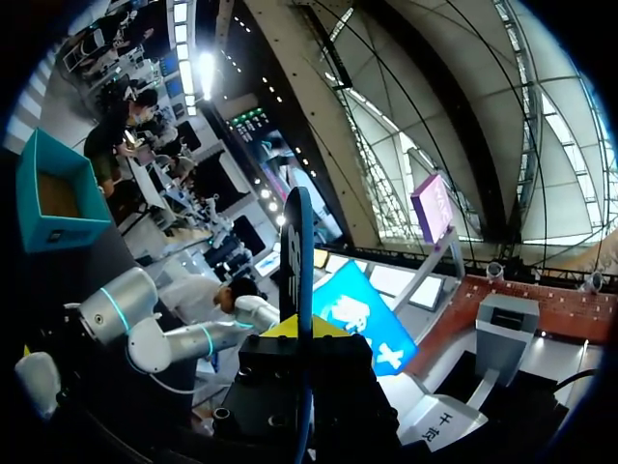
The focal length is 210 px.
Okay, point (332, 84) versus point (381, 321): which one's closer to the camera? point (381, 321)
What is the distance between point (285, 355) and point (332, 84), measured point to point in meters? 5.90
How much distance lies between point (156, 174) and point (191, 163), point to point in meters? 1.56
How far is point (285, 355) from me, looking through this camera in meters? 0.07
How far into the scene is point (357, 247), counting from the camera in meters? 6.45
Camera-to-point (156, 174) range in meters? 2.21
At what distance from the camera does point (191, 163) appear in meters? 3.60
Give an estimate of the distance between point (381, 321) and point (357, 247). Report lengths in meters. 5.21
